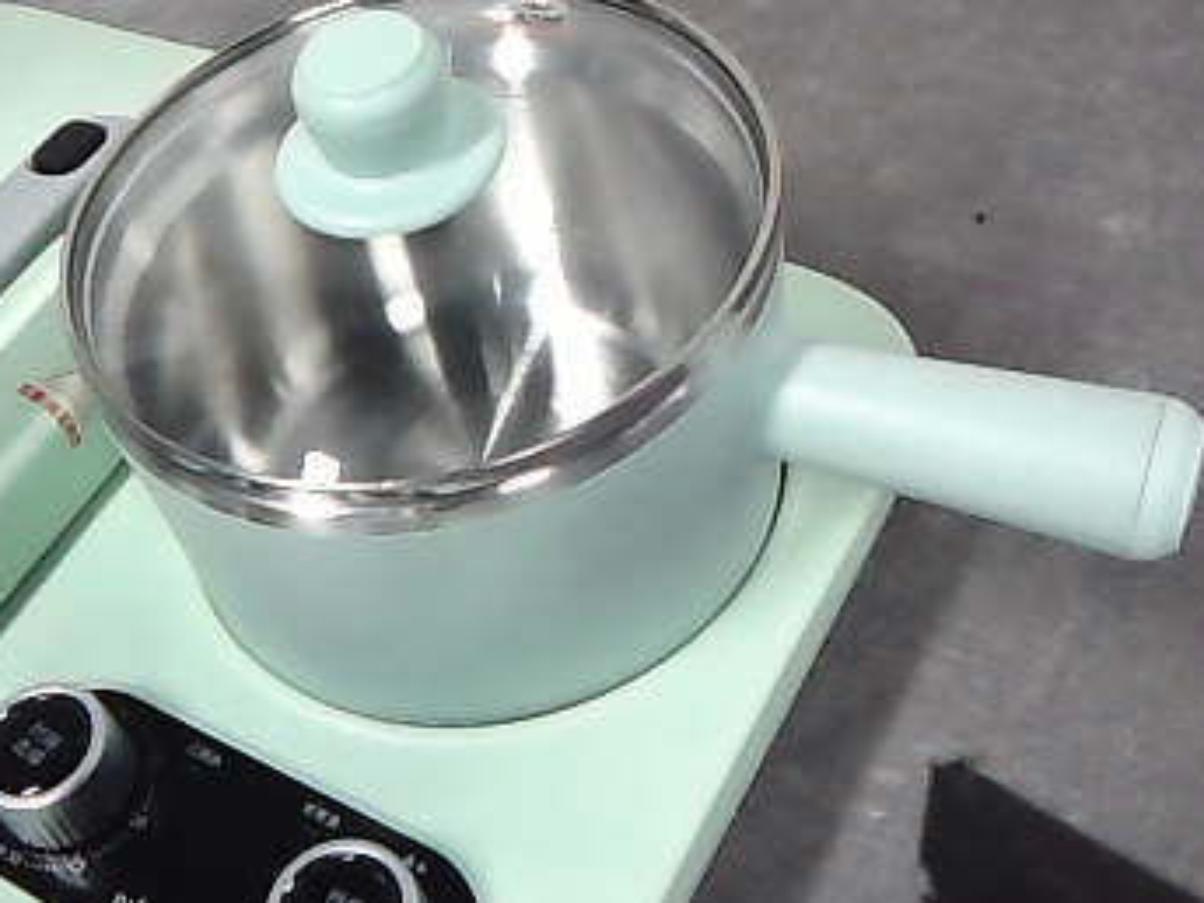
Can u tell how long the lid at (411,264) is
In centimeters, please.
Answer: About 15.1 centimeters.
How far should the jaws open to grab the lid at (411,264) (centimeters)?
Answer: About 10.7 centimeters.
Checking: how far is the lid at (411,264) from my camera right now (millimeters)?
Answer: About 321 millimeters.
